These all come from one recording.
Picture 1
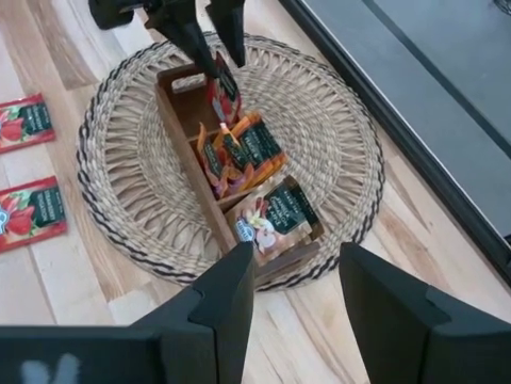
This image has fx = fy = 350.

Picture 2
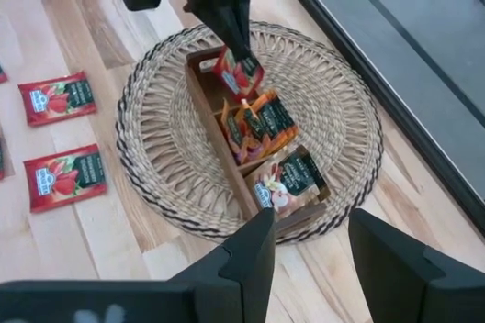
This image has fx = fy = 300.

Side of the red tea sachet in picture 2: left.
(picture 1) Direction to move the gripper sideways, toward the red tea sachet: left.
